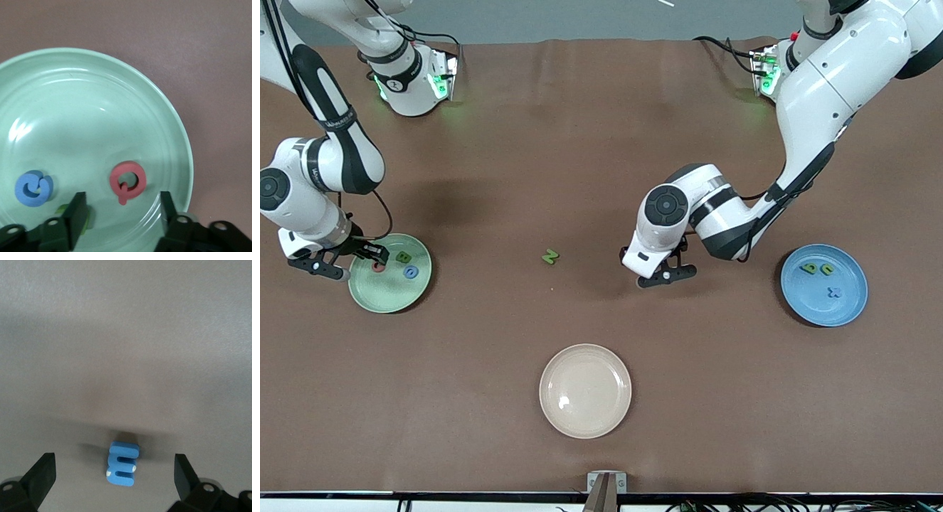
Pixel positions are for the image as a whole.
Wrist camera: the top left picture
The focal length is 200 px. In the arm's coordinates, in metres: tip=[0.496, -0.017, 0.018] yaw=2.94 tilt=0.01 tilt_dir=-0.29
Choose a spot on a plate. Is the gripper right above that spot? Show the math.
Plate: at (83, 105)
Spot straight below the gripper: (123, 192)
Gap right in the picture ≈ -0.034 m
Gap up in the picture ≈ 0.077 m
Picture right, in the arm's axes = (cos(yaw), sin(yaw)) = (cos(2.94), sin(2.94)) = (-0.980, 0.200)
Picture up, in the arm's axes = (-sin(yaw), cos(yaw)) = (-0.200, -0.980)
Move = gap right × picture right + gap up × picture up = -0.034 × (-0.980, 0.200) + 0.077 × (-0.200, -0.980) = (0.018, -0.082) m
Target = tip + move = (0.496, -0.017) + (0.018, -0.082) = (0.514, -0.099) m
Length of the move = √(0.018² + (-0.082)²) = 0.084 m
Lined up (within 0.02 m)? 0.084 ≥ 0.02, so no
